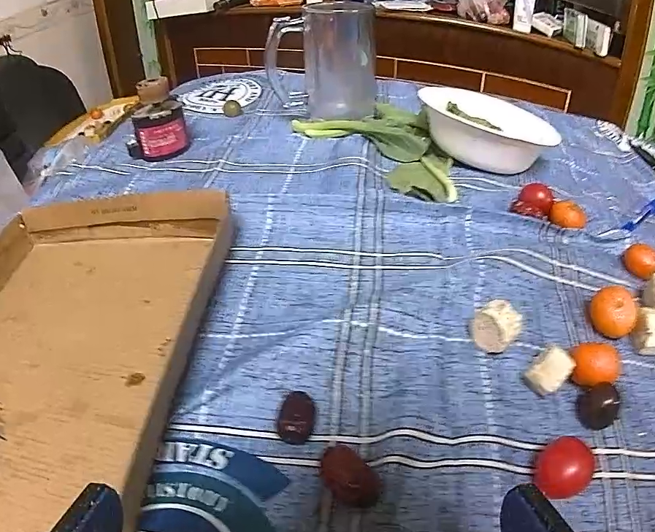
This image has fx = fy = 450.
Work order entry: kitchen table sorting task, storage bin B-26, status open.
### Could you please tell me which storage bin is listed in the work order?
The storage bin listed is B-26.

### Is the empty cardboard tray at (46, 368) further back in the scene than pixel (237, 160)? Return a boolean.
false

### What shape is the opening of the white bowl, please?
Round, appearing oval from this angle.

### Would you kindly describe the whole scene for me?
A table covered with a blue cloth with white lines holds a shallow cardboard box on the left and small red, orange, dark and beige food items, mostly on the right. Toward the back are a clear mug, leafy greens, a white bowl and a dark jar with a pink label. Behind the table is a wooden counter with various items on top.

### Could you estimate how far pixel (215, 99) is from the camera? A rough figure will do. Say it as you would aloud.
fifty-eight centimetres

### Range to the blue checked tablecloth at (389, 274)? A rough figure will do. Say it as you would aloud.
thirty centimetres

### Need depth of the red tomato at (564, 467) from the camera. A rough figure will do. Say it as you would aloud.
seventeen centimetres

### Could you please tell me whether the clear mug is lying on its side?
No, it isn't.

